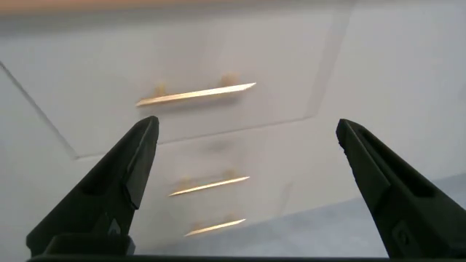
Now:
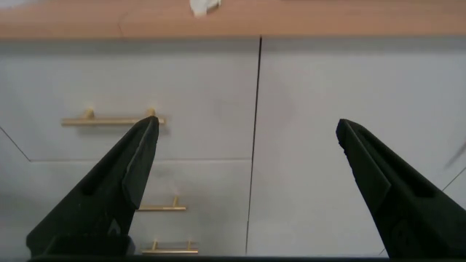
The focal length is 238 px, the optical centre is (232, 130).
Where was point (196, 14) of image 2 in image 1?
out of view
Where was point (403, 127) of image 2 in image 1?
[438, 85]
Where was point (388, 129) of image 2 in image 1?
[427, 88]
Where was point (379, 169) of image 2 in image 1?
on the gripper
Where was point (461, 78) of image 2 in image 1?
out of view
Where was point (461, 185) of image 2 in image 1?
[460, 130]
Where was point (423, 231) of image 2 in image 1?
on the gripper
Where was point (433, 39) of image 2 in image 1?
out of view
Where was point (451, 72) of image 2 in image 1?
out of view
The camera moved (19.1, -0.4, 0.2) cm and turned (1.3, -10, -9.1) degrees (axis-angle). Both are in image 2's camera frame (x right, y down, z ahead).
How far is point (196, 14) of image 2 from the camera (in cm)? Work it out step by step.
In image 1: out of view, so can't triangulate
Estimated depth ≈ 24.1 cm
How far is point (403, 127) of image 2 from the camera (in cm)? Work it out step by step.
In image 1: (438, 85)
Lens distortion: small
With the camera's turn undone = (438, 85) rotated by (-1.3, 10, 9.1) degrees = (529, 125)
Disparity in x = 529 - 403 = 126 px
Pixels from centre = 529 - 232 = 297 px
Depth = (focal length · move right - pixels from centre · move ahead) / disparity = (238 · 19.1 - 297 · 0.2) / 126 = (4545.8 - 59.4) / 126 = 4486.4 / 126 = 35.6 cm
